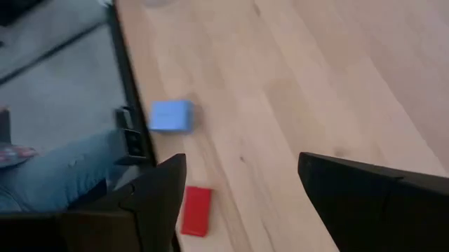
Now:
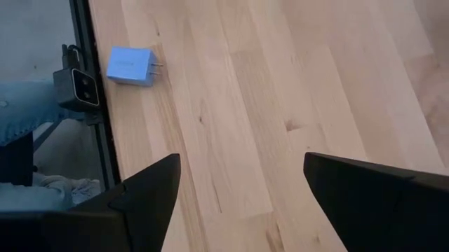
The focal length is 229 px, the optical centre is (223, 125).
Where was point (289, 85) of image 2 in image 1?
[331, 111]
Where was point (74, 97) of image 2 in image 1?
[126, 154]
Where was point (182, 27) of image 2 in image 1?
[214, 72]
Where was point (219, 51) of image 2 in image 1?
[251, 88]
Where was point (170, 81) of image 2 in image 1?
[208, 125]
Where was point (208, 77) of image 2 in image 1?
[244, 115]
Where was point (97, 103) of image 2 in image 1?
[145, 156]
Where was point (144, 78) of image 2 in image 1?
[183, 127]
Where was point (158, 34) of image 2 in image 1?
[191, 82]
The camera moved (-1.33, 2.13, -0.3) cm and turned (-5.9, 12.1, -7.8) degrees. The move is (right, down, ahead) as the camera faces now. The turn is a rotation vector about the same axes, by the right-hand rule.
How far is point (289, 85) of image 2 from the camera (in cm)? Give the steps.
Same point in image 1: (331, 111)
Lens distortion: small
Without the rotation = (331, 111) rotated by (5.9, -12.1, 7.8) degrees = (280, 100)
Parallax in y = 100 − 85 = 15 px
Pixels from centre = 100 − 125 = -25 px
Depth = (focal length × move down − pixels from centre × move ahead) ÷ parallax = (229 × 2.13 − (-25) × (-0.3)) ÷ 15 = (487.77 − 7.5) ÷ 15 = 480.27 ÷ 15 = 32.0 cm
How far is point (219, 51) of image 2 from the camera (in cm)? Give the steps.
Same point in image 1: (251, 88)
Lens distortion: small
Without the rotation = (251, 88) rotated by (5.9, -12.1, 7.8) degrees = (209, 65)
Parallax in y = 65 − 51 = 14 px
Pixels from centre = 65 − 125 = -60 px
Depth = (focal length × move down − pixels from centre × move ahead) ÷ parallax = (229 × 2.13 − (-60) × (-0.3)) ÷ 14 = (487.77 − 18) ÷ 14 = 469.77 ÷ 14 = 33.6 cm
